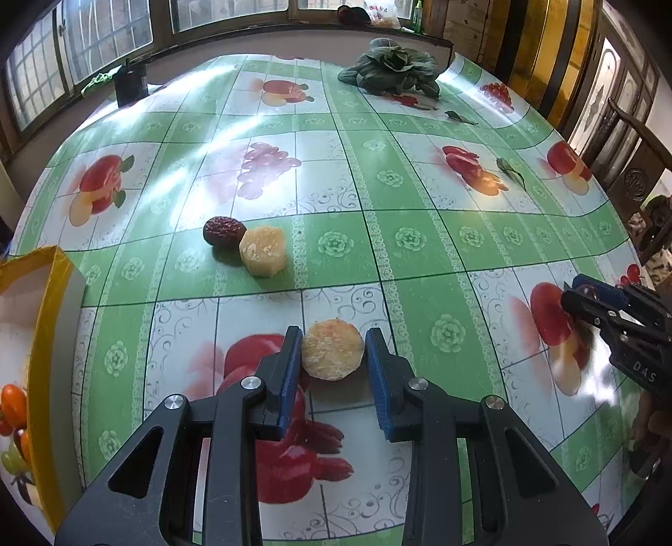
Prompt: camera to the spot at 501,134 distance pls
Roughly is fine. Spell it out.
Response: Thirty centimetres

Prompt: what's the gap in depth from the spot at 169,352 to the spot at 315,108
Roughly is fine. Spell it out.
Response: Seventeen centimetres

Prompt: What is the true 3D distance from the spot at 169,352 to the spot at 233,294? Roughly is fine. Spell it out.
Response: Five centimetres

